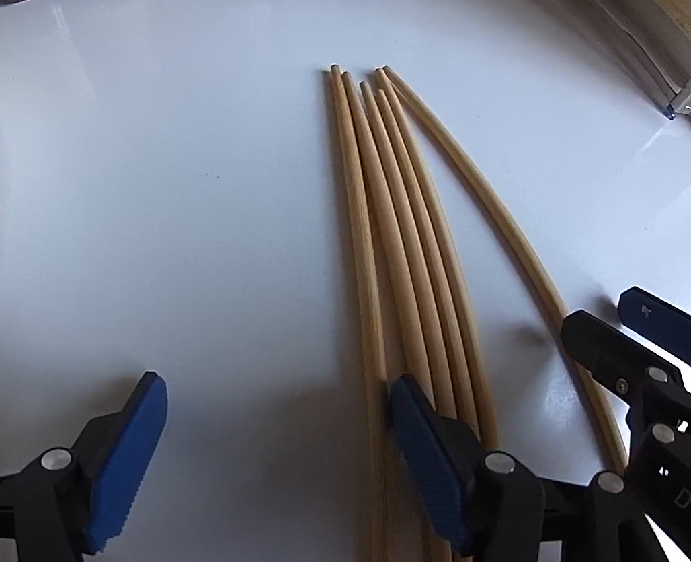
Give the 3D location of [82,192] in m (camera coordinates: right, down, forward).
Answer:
(-0.102, -0.035, 0.134)

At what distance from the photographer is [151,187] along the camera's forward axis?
141 millimetres

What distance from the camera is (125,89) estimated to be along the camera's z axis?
15.7 cm

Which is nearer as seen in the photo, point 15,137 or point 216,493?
point 216,493

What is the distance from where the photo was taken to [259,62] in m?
0.176

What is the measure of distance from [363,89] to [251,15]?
8.4 cm

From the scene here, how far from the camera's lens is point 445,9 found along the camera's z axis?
228mm

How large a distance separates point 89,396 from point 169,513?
0.149 ft

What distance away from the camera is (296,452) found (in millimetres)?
117

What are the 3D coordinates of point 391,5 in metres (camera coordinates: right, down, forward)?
(0.036, -0.172, 0.217)

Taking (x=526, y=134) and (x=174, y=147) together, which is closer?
(x=174, y=147)

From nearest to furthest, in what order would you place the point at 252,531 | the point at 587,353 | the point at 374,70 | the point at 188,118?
the point at 252,531
the point at 587,353
the point at 188,118
the point at 374,70

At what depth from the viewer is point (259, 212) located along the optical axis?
0.476ft

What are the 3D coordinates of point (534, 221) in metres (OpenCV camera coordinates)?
(0.085, -0.026, 0.169)

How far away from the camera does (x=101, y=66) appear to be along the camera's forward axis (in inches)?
6.34

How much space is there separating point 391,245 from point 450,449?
0.077m

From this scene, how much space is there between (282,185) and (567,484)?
134 millimetres

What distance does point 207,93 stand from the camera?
0.535 ft

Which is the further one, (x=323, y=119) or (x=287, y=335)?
(x=323, y=119)

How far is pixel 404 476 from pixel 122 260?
0.393 feet

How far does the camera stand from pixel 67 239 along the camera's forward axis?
0.415ft

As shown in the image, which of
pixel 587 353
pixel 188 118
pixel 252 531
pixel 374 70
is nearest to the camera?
pixel 252 531

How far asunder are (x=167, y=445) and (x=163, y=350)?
3.1 cm
